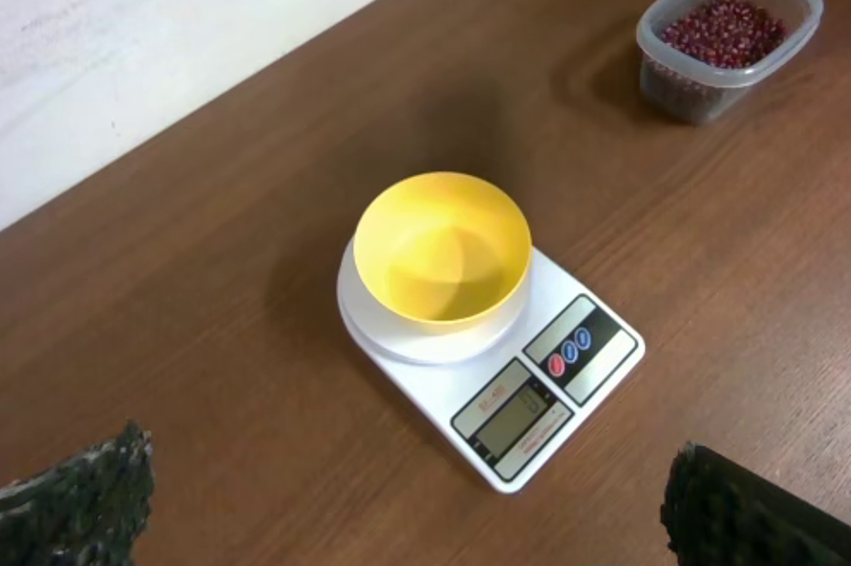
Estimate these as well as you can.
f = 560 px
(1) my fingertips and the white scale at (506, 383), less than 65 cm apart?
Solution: yep
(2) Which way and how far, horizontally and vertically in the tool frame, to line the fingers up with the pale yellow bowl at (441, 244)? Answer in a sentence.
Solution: You'd move 1.8 cm right and 9.5 cm down.
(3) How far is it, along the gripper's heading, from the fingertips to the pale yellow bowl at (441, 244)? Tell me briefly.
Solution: 32.1 cm in the pointing direction.
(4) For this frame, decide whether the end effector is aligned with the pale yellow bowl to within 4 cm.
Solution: nope
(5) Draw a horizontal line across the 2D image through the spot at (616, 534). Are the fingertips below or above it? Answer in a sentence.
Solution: In the 2D image, the fingertips are above the spot at (616, 534).
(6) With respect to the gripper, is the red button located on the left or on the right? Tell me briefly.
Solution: Right, no doubt.
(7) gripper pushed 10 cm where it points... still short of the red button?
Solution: yep
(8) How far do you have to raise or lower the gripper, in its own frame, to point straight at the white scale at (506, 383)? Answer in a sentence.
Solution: You'd move 16.7 cm down.
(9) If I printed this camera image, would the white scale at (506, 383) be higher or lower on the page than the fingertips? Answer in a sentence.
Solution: In the camera image, the white scale at (506, 383) appears higher than the fingertips.
